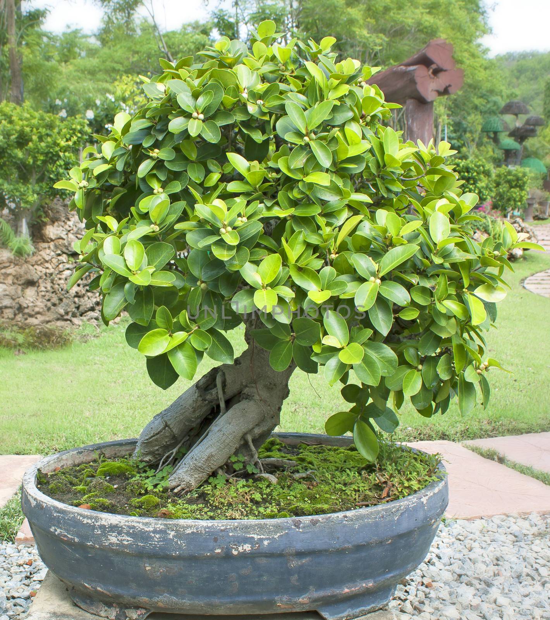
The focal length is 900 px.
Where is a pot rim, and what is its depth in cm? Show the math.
Location: (152, 522)
Opposite edges: (21, 491), (437, 491)
Span in the image = 437 - 21 = 416 px
True span ≈ 47.3 cm
Distance from the camera = focal length × true span / span in the image = 900 × 47.3 / 416 = 102.3 cm
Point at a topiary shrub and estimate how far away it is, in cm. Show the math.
Location: (282, 252)
Opposite edges: (119, 114), (468, 412)
Span in the image = √((468 - 119)² + (412 - 114)²) = 459 px
True span ≈ 53.9 cm
Distance from the camera = focal length × true span / span in the image = 900 × 53.9 / 459 = 105.7 cm
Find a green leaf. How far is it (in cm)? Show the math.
Location: (365, 441)
Opposite edges: (357, 420), (373, 461)
Span in the image = √((373 - 357)² + (461 - 420)²) = 44 px
True span ≈ 5.4 cm
Distance from the camera = focal length × true span / span in the image = 900 × 5.4 / 44 = 110.5 cm
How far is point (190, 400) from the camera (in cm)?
123.6
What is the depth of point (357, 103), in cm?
110.8
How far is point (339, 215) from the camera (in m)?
1.048
